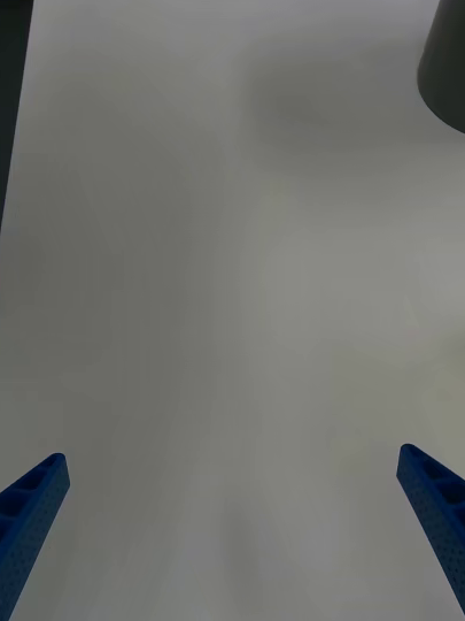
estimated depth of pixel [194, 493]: 30.9 centimeters.
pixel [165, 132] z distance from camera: 44.0 centimeters.
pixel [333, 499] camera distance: 31.6 centimeters.
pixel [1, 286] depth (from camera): 36.3 centimeters.
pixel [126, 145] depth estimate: 42.9 centimeters.
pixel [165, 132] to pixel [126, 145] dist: 4.0 centimeters.
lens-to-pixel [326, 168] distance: 43.6 centimeters.
